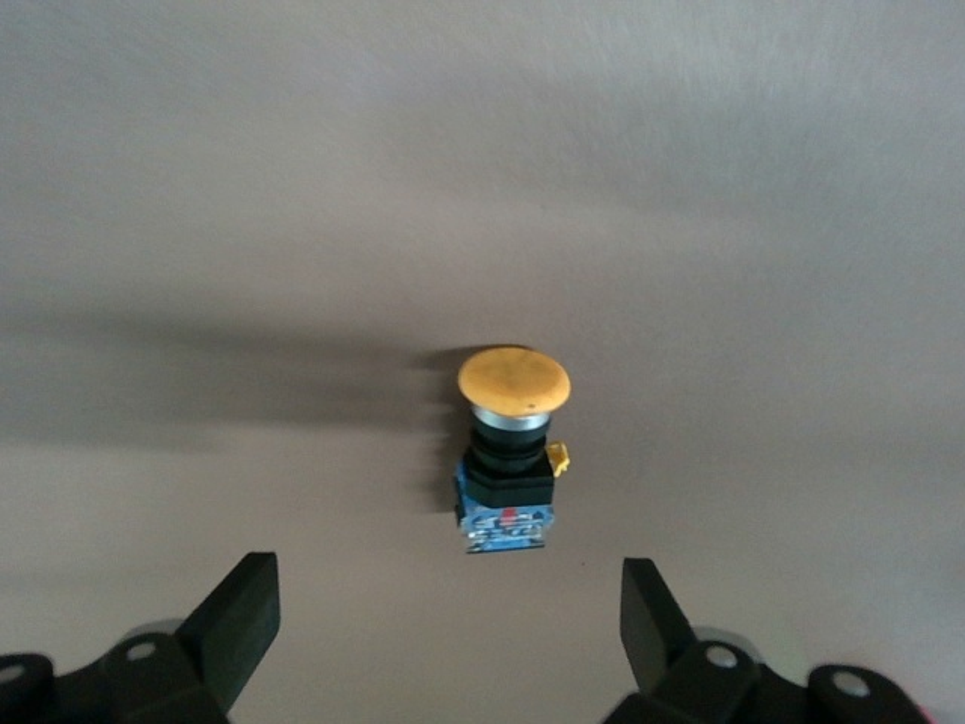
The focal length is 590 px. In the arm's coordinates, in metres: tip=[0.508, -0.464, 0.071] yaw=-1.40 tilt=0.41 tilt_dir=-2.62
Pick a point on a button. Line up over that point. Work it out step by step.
Button: at (508, 453)
Going straight down, the gripper lands at: (430, 435)
Gap right in the picture ≈ 0.026 m
Gap up in the picture ≈ 0.008 m, ignoring height (the point only appears below the landing spot because of the viewpoint)
Picture right, in the arm's axes = (cos(yaw), sin(yaw)) = (cos(-1.40), sin(-1.40)) = (0.170, -0.985)
Picture up, in the arm's axes = (-sin(yaw), cos(yaw)) = (0.985, 0.170)
Move = gap right · picture right + gap up · picture up = 0.026 · (0.170, -0.985) + 0.008 · (0.985, 0.170) = (0.012, -0.024) m
New position = tip + move = (0.508, -0.464) + (0.012, -0.024) = (0.520, -0.488) m
Length of the move = √(0.012² + (-0.024)²) = 0.027 m
Lined up to begin with (within 0.02 m)? 0.027 ≥ 0.02, so no
